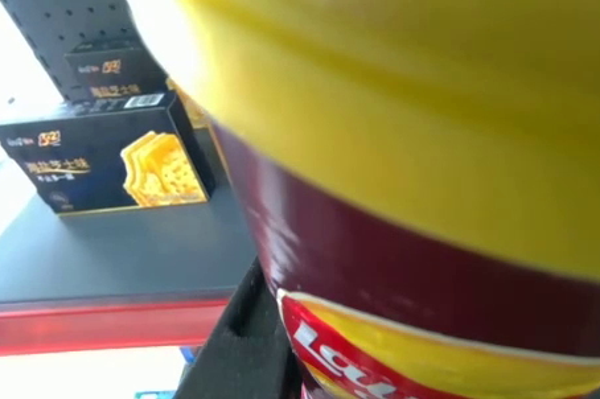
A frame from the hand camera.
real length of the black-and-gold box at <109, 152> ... 15.6 cm
